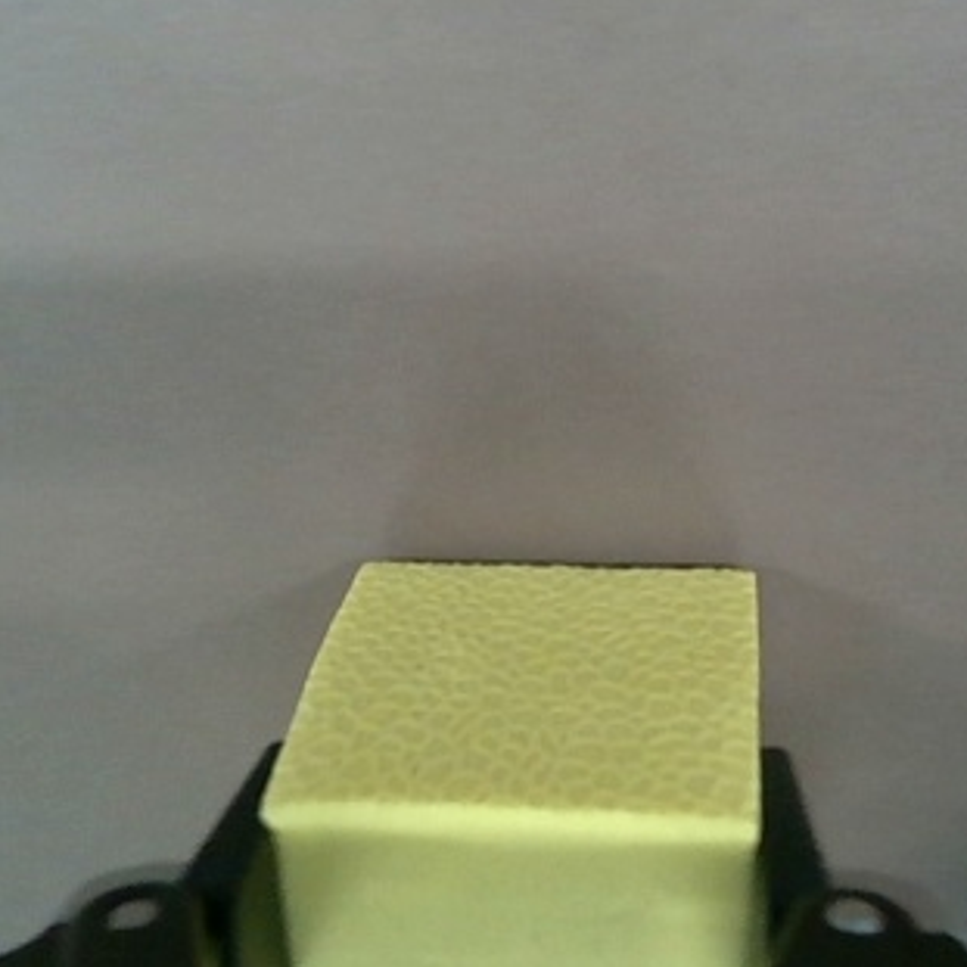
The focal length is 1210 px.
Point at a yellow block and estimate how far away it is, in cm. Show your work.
Pixel: (511, 800)
Endpoints: (278, 845), (754, 845)
Size in pixels = 754 - 278 = 476 px
Actual size ~ 5.3 cm
Depth = focal length * actual size / size in pixels = 1210 * 5.3 / 476 = 13.5 cm
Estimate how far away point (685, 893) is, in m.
0.13
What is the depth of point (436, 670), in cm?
15.4
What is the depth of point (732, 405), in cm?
18.0
